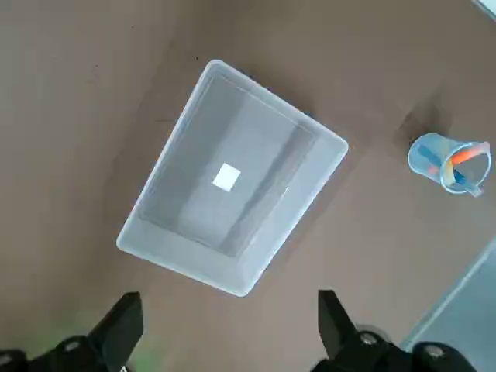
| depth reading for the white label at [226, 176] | 55.5 cm |
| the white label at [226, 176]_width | 3.6 cm |
